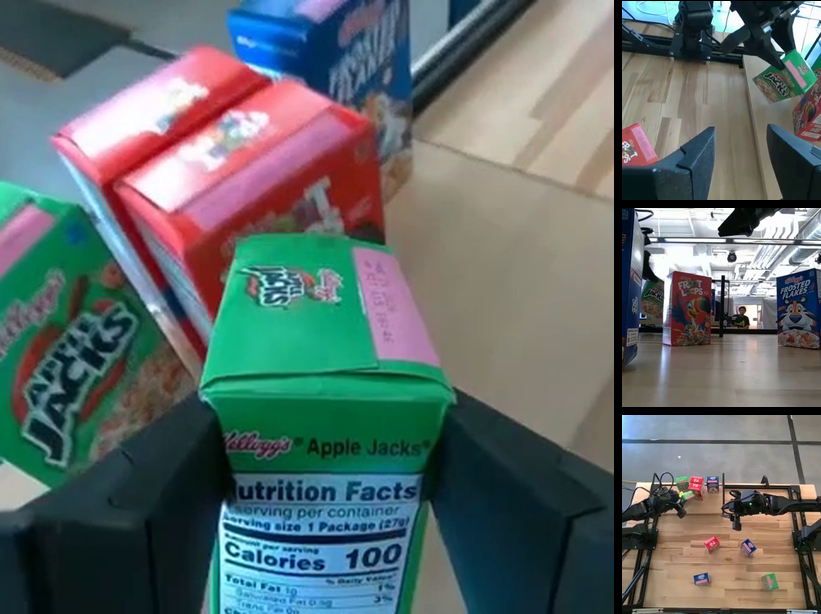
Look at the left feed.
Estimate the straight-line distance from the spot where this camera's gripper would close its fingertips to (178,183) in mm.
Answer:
86

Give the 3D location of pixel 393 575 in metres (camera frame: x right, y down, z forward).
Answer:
(0.016, 0.051, 0.105)

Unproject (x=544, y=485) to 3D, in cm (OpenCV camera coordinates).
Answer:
(2.9, 2.2, 6.7)

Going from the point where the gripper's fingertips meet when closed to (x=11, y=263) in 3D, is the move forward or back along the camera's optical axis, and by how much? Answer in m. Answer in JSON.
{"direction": "forward", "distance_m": 0.045}

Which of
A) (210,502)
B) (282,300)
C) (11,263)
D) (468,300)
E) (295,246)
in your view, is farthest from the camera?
(468,300)

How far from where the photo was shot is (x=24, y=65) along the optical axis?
8.633 ft

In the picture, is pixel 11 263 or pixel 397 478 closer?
pixel 397 478

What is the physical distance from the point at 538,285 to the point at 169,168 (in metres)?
0.182

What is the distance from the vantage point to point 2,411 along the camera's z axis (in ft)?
0.544

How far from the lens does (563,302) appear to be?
257 mm

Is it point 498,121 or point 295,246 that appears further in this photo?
point 498,121

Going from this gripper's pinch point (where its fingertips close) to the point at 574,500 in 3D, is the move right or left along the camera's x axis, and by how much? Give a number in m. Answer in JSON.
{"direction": "right", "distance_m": 0.026}

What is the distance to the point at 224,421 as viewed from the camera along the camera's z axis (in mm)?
89

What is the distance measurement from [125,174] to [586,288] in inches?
8.18

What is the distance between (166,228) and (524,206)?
0.212 meters

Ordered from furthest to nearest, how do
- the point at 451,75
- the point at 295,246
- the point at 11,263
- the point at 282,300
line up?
1. the point at 451,75
2. the point at 11,263
3. the point at 295,246
4. the point at 282,300

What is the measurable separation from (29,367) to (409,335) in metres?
0.126

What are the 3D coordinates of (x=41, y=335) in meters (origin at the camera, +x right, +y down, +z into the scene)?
(-0.084, 0.009, 0.170)

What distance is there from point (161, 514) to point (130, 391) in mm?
165

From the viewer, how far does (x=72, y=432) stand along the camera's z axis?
0.194m

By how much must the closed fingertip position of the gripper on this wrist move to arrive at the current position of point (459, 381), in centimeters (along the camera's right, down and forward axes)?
(6.1, 1.2, 13.2)

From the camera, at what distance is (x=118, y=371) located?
0.206 m

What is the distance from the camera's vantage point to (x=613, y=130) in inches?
15.16

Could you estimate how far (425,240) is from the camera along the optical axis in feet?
0.962

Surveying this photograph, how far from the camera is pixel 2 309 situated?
0.155 meters

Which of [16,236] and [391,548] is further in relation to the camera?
[16,236]

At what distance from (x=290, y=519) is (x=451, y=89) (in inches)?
16.74
